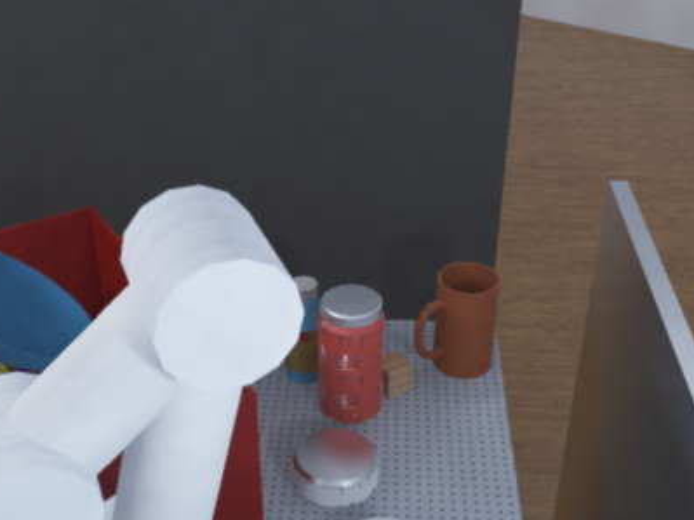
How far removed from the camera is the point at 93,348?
1.912 feet

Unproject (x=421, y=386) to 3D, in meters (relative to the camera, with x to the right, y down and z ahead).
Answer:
(0.084, 0.143, 1.124)

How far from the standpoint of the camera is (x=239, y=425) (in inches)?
33.38

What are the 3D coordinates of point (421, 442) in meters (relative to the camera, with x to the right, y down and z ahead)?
(0.078, 0.191, 1.043)

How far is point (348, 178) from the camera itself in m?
1.28

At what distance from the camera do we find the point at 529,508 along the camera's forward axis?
1.85 meters

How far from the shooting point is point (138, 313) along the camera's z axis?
1.899 feet

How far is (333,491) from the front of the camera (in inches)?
37.16

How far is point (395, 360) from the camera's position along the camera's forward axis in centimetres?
111.0

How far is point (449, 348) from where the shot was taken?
3.680ft

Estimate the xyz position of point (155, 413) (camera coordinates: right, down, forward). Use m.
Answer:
(-0.117, 0.094, 0.604)

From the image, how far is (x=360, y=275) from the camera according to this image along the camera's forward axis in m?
1.36
